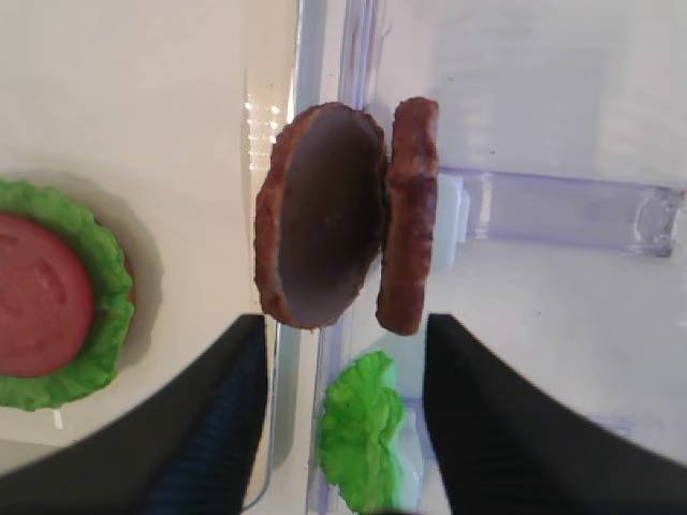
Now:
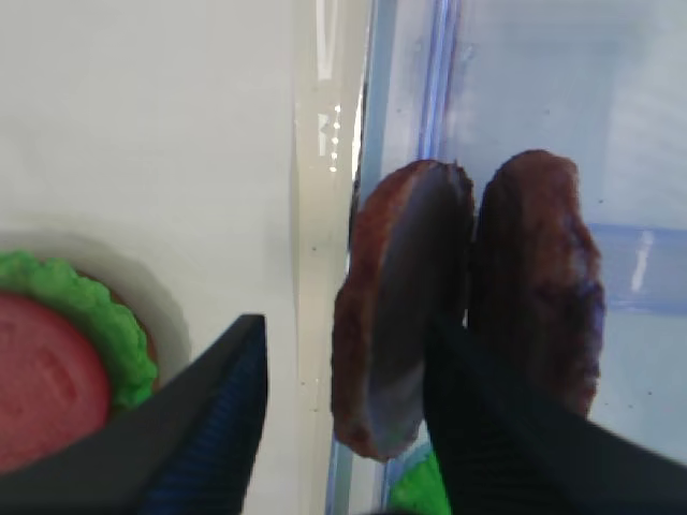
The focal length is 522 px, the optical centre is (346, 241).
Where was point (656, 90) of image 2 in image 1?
[533, 60]
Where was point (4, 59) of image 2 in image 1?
[15, 28]
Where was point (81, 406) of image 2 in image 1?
[70, 307]
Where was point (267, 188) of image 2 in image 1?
[225, 136]
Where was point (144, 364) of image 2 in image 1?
[121, 274]
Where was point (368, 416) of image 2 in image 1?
[280, 284]
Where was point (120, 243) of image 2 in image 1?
[105, 181]
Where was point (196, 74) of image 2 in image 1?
[168, 42]
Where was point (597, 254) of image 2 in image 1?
[435, 158]
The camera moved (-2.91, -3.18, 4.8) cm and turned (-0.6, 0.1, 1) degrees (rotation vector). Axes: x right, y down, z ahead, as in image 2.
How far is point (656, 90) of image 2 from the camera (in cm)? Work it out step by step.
Match in image 1: (533, 60)
Lens distortion: small
Without the rotation = (533, 60) rotated by (0.6, -0.1, -1) degrees = (529, 51)
Disparity in x = 529 - 656 = -127 px
Pixels from centre = 529 - 346 = 183 px
Depth = (focal length * move right - pixels from centre * move ahead) / disparity = (522 * (-2.91) - 183 * 4.8) / (-127) = (-1519.02 - 878.4) / (-127) = -2397.42 / (-127) = 18.9 cm
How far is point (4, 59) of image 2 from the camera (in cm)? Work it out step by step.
Match in image 1: (15, 28)
Lens distortion: small
Without the rotation = (15, 28) rotated by (0.6, -0.1, -1) degrees = (9, 27)
Disparity in y = 27 - 59 = -32 px
Pixels from centre = 27 - 241 = -214 px
Depth = (focal length * move down - pixels from centre * move ahead) / disparity = (522 * (-3.18) - (-214) * 4.8) / (-32) = (-1659.96 - (-1027.2)) / (-32) = -632.76 / (-32) = 19.8 cm
